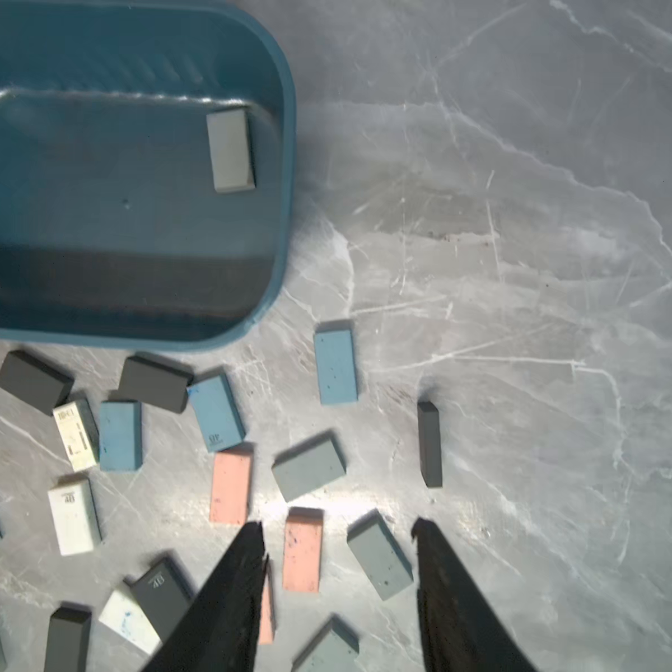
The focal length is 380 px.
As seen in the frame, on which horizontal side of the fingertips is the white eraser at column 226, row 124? left
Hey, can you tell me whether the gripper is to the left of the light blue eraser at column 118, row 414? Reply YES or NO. NO
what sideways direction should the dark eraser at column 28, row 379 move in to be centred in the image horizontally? right
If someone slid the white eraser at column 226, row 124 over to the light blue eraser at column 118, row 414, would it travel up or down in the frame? down
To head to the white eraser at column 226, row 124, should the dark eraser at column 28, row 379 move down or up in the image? up
